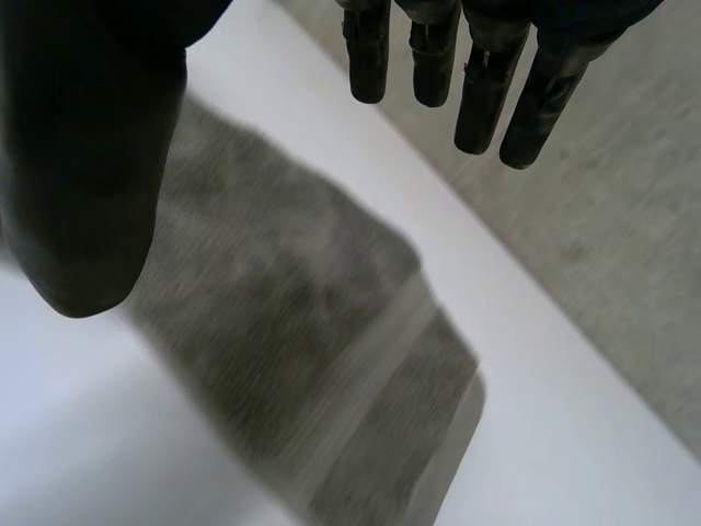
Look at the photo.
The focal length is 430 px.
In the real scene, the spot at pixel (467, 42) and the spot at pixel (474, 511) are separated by 24.8 inches, point to point.
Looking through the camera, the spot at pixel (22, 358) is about 9.0 inches away.
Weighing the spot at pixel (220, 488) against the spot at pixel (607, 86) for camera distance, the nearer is the spot at pixel (220, 488).
